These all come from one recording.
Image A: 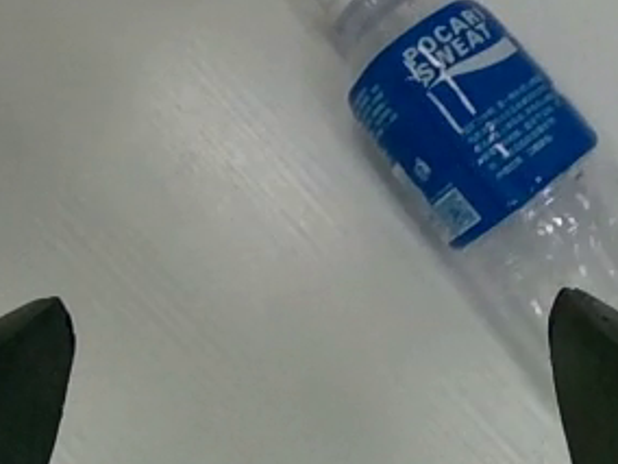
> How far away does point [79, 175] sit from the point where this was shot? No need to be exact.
~33 centimetres.
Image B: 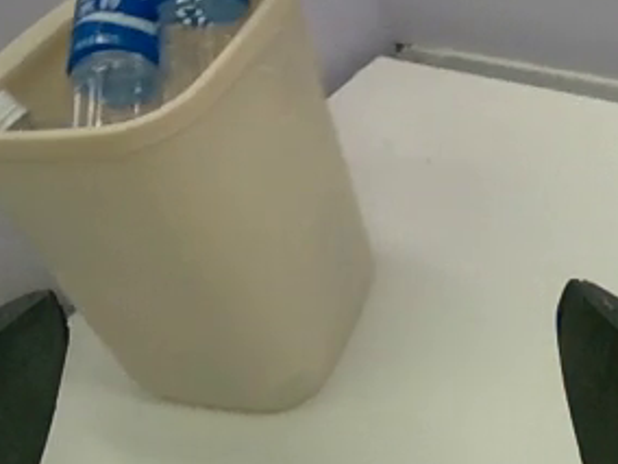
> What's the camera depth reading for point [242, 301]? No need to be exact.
~52 centimetres.
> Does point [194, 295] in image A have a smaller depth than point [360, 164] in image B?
Yes.
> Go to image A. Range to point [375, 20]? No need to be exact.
~29 centimetres.
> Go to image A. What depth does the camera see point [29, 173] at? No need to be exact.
~33 centimetres.
